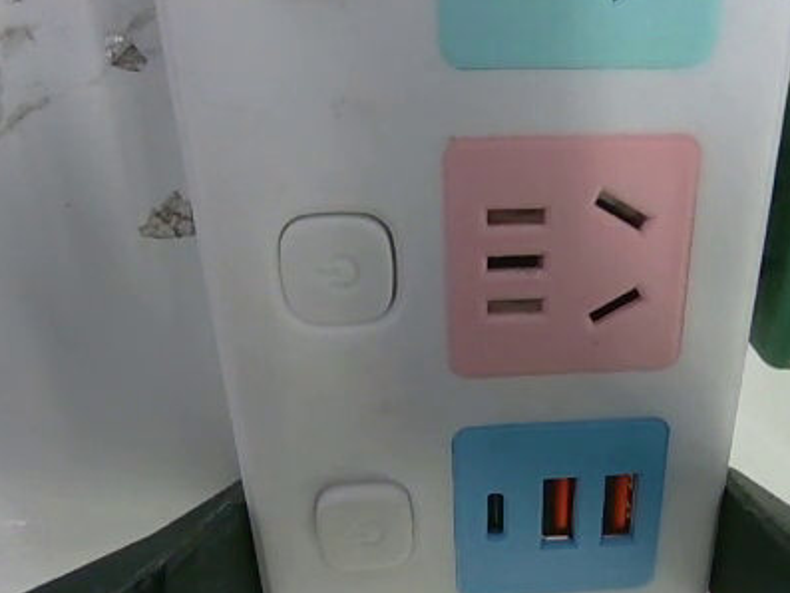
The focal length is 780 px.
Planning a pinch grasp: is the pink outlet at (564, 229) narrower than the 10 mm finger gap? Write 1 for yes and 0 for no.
0
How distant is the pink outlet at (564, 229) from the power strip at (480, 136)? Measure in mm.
About 16 mm apart.
